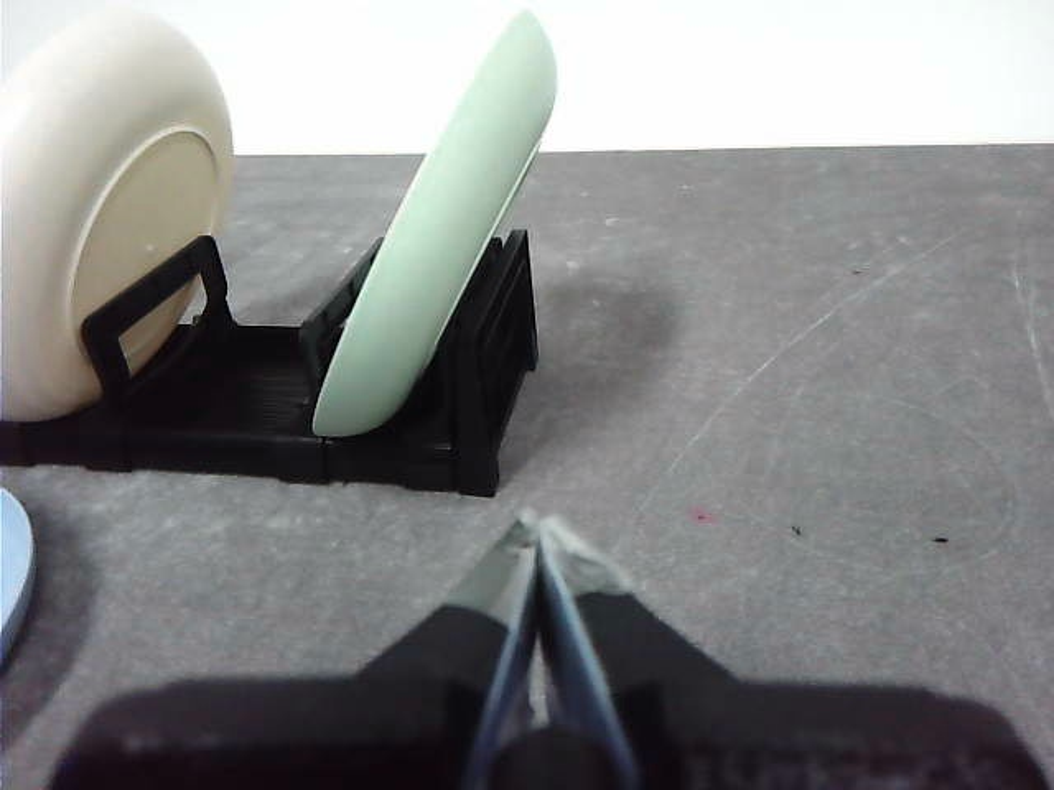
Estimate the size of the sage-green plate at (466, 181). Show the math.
True size ≈ 17.2 cm
Edge pixels: (336, 436), (542, 33)
Size in pixels = √((542 - 336)² + (436 - 33)²) = 453 px
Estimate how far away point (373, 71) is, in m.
0.735
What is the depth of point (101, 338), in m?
0.328
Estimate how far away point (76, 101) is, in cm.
26.9
